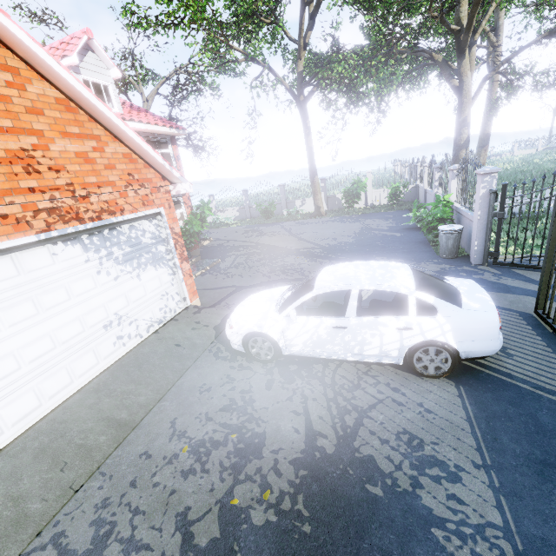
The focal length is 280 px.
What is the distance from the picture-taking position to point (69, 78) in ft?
14.3

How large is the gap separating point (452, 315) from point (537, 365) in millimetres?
1650

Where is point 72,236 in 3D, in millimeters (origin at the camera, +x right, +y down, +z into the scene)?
(-3493, -702, 4727)

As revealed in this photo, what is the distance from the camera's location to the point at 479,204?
7375mm

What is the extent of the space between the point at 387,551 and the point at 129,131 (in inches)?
280

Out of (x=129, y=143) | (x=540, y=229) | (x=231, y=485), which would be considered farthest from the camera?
(x=540, y=229)

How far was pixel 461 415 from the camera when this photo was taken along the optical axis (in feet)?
11.6

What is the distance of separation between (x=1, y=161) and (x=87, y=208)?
123 cm

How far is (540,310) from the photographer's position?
16.8 feet

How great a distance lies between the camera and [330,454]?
3.32 m

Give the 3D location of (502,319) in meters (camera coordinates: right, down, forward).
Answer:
(4.30, 0.79, 5.32)

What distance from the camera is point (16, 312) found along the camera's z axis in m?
3.98

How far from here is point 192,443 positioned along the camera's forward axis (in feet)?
12.3

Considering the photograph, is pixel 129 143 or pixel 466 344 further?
pixel 129 143

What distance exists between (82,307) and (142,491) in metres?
3.15

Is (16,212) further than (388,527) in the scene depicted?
Yes

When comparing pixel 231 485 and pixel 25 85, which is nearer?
pixel 231 485

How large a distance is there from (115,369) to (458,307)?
579cm

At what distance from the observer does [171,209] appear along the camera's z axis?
684cm

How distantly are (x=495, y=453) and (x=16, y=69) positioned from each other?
787cm

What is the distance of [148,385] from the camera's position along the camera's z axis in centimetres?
486

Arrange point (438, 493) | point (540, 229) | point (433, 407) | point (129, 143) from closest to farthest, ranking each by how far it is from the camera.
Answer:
1. point (438, 493)
2. point (433, 407)
3. point (129, 143)
4. point (540, 229)

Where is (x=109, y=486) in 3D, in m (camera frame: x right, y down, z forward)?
(-2.04, 2.52, 3.35)
